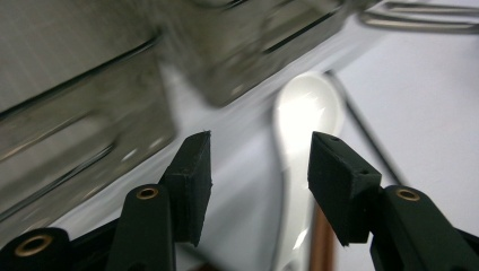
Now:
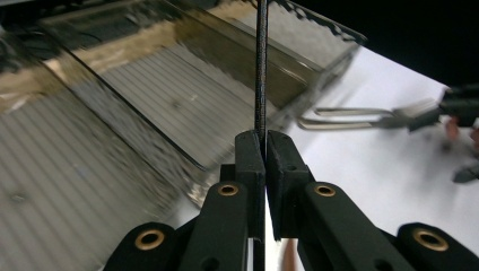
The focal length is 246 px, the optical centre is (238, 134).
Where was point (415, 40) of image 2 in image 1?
out of view
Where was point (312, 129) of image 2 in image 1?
[377, 26]
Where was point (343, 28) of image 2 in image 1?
out of view
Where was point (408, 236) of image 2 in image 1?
on the gripper
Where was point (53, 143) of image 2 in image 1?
[34, 13]
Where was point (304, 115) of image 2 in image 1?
[369, 10]
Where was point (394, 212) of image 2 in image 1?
out of view
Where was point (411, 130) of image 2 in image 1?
out of view
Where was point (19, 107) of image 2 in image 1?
out of view
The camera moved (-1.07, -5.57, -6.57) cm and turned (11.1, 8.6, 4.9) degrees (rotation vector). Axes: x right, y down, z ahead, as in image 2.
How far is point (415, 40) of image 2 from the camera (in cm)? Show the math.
In image 1: out of view, so can't triangulate
Estimated depth ≈ 67.5 cm
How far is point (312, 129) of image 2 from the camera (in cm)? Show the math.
In image 1: (377, 26)
Lens distortion: small
Corrected for the turn = (377, 26) rotated by (-11.1, -8.6, -4.9) degrees = (318, 76)
Shift in y = 76 − 129 = -53 px
Pixels from centre = 76 − 134 = -58 px
Depth = (focal length × move down − pixels from centre × move ahead) / shift = (246 × (-5.57) − (-58) × (-6.57)) / (-53) = (-1370.22 − 381.06) / (-53) = -1751.28 / (-53) = 33.0 cm
